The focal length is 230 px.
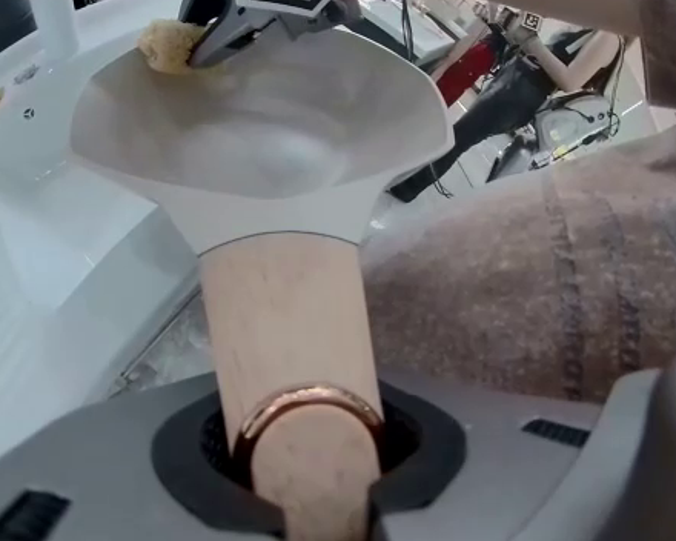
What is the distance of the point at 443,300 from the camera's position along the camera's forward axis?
0.122 meters

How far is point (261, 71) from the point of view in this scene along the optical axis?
0.194 m

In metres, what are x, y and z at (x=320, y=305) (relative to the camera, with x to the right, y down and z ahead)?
(-0.005, 0.010, 0.067)

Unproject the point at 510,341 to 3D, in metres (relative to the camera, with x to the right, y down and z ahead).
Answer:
(0.069, 0.029, 0.083)

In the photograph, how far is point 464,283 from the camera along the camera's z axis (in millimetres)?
115

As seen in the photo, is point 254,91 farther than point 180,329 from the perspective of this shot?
No

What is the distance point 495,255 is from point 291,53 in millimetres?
282

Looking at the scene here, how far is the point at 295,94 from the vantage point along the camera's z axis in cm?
20.9

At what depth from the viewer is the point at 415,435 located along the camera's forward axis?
61 mm

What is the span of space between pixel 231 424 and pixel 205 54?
10.63 inches

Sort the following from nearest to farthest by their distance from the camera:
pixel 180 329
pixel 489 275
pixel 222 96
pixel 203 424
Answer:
pixel 203 424 < pixel 489 275 < pixel 222 96 < pixel 180 329

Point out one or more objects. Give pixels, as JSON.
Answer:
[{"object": "scrubber", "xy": [169, 45]}]

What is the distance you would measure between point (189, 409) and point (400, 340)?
0.371 feet

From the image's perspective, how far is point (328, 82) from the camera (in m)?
0.202

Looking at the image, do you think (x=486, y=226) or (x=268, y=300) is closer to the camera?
(x=268, y=300)

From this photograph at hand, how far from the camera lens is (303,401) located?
58 millimetres

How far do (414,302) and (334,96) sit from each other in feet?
0.721

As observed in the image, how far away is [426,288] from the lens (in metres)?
0.137
